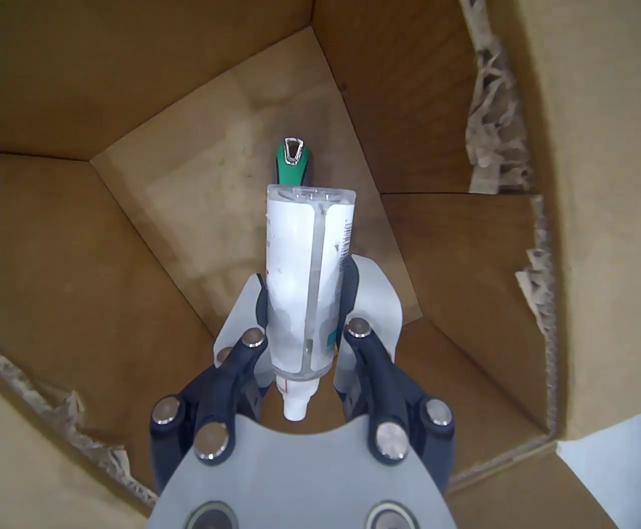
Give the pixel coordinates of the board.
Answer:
[494, 120]

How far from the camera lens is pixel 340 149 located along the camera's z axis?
0.22m

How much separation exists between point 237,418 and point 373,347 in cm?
4.4

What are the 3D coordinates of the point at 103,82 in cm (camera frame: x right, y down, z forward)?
(-12.1, -10.2, 12.2)

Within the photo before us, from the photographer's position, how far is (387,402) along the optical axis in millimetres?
64

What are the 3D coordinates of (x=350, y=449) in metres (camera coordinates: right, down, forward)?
(0.008, 0.045, 0.059)

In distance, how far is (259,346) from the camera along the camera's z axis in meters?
0.08

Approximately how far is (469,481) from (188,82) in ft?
1.11

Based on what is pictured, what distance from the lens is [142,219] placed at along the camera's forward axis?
0.22 m

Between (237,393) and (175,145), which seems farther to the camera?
(175,145)

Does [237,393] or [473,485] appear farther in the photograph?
[473,485]

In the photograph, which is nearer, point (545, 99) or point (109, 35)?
point (545, 99)

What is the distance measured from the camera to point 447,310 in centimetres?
20.8

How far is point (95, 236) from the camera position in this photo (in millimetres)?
179

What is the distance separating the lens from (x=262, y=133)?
0.677 feet

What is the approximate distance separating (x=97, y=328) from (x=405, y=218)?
0.24 metres

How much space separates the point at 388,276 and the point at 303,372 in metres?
0.16

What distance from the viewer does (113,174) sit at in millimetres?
204
